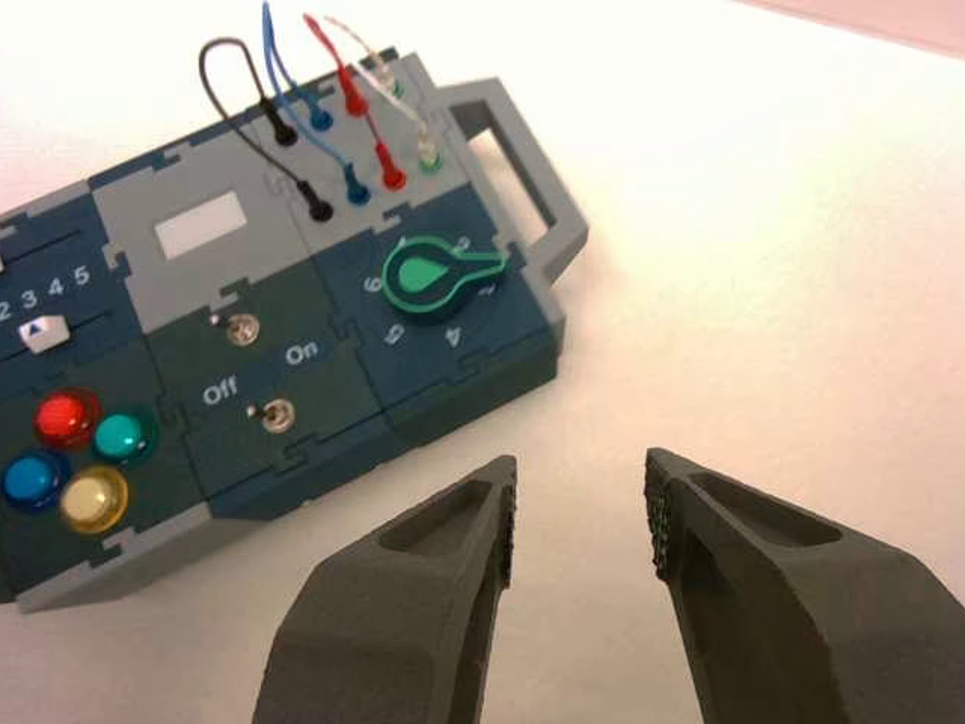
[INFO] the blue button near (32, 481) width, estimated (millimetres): 28
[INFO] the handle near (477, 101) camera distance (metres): 0.387
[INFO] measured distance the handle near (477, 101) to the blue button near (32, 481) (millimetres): 313
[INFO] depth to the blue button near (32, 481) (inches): 12.4
